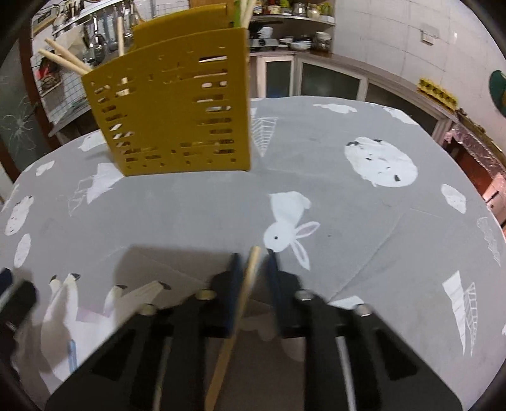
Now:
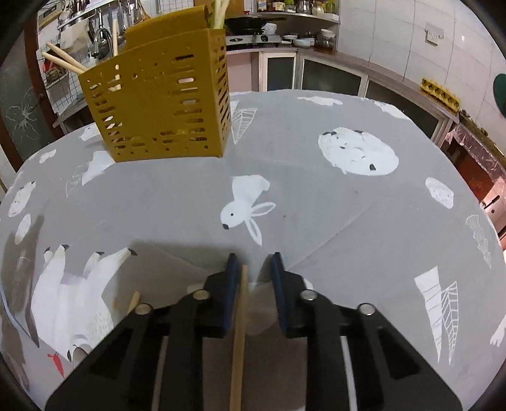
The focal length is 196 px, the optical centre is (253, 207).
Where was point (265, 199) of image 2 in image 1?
[308, 218]
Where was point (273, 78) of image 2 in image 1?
[271, 83]
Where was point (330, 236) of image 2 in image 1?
[373, 252]
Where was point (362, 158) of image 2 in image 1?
[387, 169]
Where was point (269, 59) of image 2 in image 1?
[267, 63]
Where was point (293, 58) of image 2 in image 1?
[290, 62]
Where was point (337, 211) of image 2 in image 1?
[374, 226]
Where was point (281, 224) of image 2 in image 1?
[327, 244]
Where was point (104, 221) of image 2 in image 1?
[120, 248]
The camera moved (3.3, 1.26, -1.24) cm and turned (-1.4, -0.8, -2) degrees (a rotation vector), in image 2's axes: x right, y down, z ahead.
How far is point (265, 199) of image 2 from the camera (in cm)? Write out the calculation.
Match in image 1: (308, 218)
Lens distortion: small
Without the rotation = (308, 218) rotated by (1.4, 0.8, 2) degrees = (311, 215)
Disparity in x = 311 − 265 = 46 px
Pixels from centre = 311 − 253 = 58 px
Depth = (focal length × move right − pixels from centre × move ahead) ÷ disparity = (196 × 3.3 − 58 × (-1.24)) ÷ 46 = (646.8 − (-71.92)) ÷ 46 = 718.72 ÷ 46 = 15.6 cm
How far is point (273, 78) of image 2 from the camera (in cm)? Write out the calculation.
Match in image 1: (271, 83)
Lens distortion: too large to triangulate
Depth ≈ 111.0 cm
